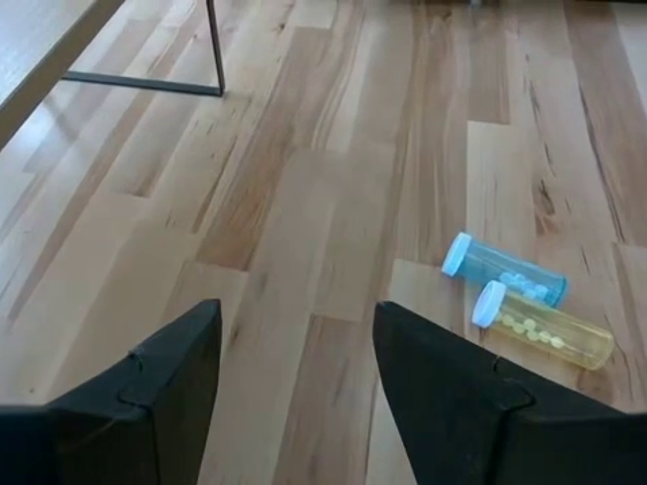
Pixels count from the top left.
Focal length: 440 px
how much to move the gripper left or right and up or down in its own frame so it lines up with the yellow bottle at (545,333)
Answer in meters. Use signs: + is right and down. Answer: +0.144, +0.071
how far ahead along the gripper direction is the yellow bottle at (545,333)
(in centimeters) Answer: 11.2
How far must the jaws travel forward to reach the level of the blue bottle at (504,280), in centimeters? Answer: 12.8
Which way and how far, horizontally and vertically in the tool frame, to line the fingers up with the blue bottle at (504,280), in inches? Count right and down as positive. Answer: +4.9, +1.9
